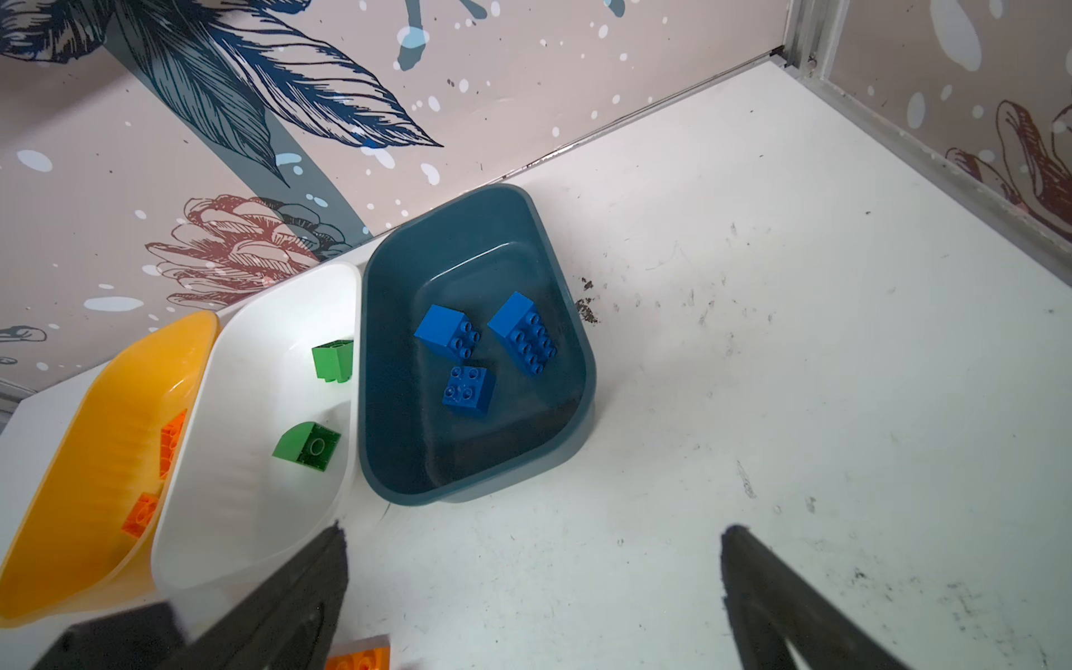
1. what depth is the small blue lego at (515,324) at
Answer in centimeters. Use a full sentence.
Measured from the camera, the small blue lego at (515,324) is 25.8 cm away.
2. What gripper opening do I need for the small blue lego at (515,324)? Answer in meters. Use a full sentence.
The real-world width of the small blue lego at (515,324) is close to 0.032 m.
